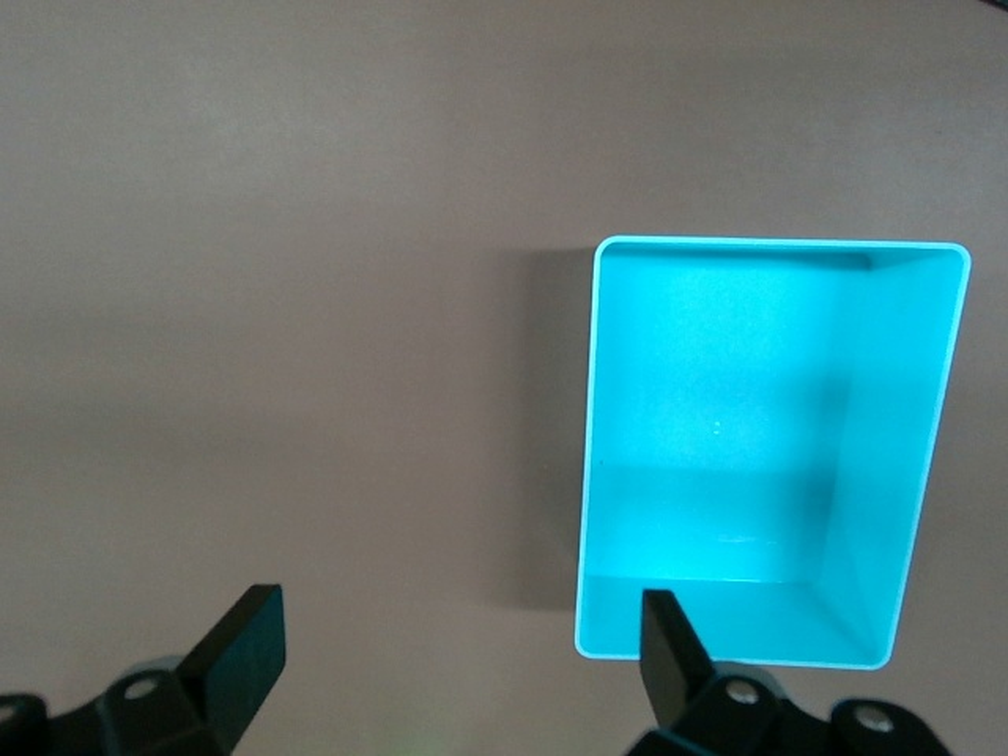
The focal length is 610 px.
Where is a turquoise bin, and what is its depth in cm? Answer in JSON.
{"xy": [767, 374], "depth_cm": 50.7}
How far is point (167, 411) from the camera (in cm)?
55.0
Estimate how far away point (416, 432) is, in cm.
54.3
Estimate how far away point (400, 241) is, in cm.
50.5
